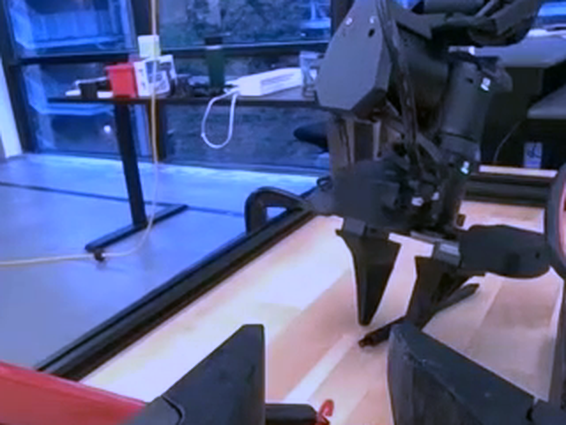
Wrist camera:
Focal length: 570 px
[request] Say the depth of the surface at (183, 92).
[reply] 239 cm
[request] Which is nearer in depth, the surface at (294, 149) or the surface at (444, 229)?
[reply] The surface at (444, 229)
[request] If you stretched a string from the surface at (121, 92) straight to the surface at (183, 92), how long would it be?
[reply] 30 cm
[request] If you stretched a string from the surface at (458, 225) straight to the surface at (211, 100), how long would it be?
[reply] 186 cm
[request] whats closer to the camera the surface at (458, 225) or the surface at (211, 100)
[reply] The surface at (458, 225)
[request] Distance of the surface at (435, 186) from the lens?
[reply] 40 cm
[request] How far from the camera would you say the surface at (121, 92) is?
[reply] 248 cm
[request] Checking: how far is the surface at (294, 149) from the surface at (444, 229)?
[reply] 301 cm
